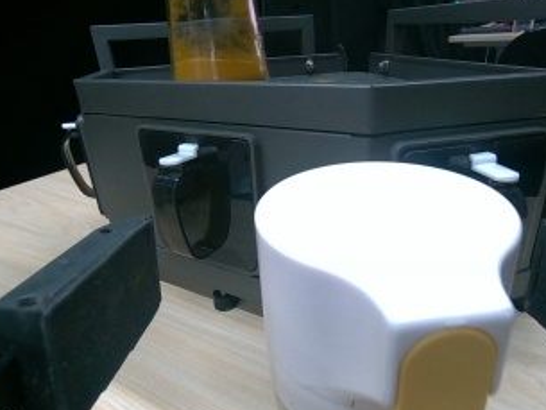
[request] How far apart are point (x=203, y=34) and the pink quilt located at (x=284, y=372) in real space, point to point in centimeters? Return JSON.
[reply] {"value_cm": null}
